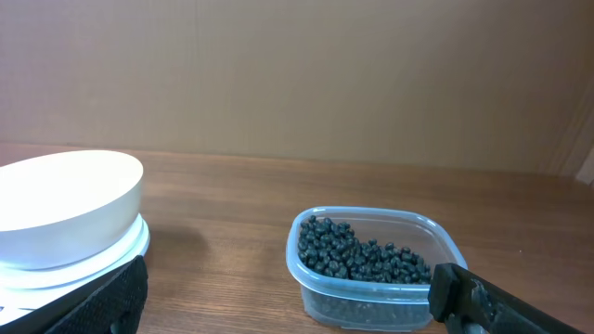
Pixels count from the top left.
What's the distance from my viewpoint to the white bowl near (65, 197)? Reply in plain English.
The camera sees the white bowl near (65, 197) at a depth of 371 millimeters.

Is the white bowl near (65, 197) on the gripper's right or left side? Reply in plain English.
Measured against the claw, the white bowl near (65, 197) lies left.

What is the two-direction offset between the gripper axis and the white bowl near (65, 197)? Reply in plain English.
The in-plane displacement from the gripper axis to the white bowl near (65, 197) amounts to 286 millimeters to the left and 118 millimeters down.

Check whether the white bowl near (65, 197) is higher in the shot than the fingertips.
Yes.

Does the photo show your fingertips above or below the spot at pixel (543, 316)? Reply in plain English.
The fingertips appear above the spot at pixel (543, 316) in the photo.

